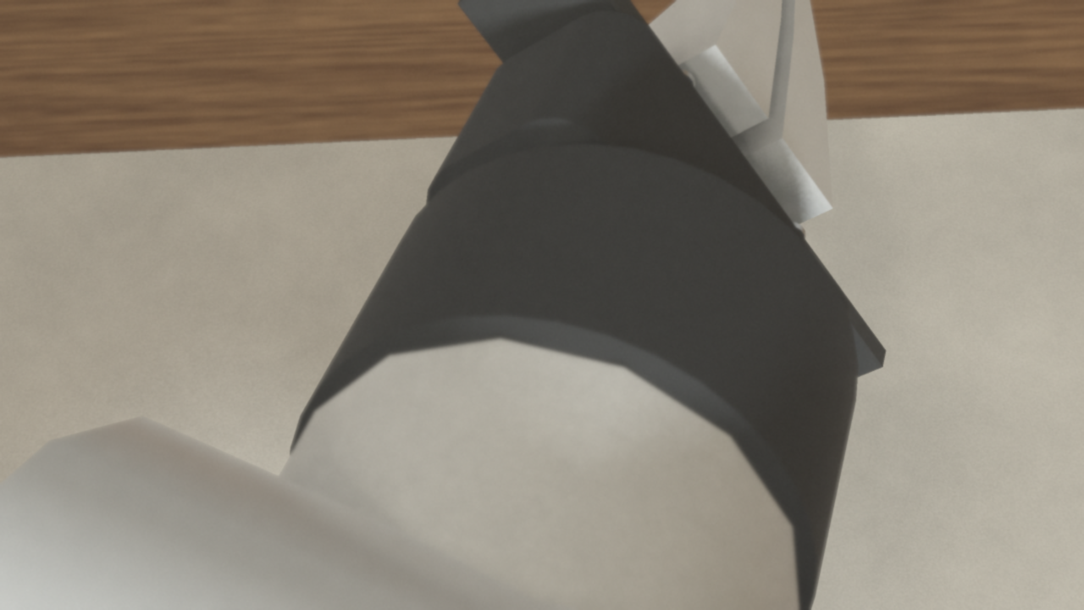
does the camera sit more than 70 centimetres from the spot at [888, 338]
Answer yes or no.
No

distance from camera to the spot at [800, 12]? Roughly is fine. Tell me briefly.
The camera is 37 centimetres from the spot at [800, 12].

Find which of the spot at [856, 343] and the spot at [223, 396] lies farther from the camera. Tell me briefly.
My answer is the spot at [223, 396].

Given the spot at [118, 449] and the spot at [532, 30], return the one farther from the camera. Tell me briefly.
The spot at [532, 30] is further away.

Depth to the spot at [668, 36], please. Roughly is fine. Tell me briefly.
Depth: 35 centimetres.

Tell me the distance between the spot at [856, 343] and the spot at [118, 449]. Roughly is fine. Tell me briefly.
About 17 centimetres apart.

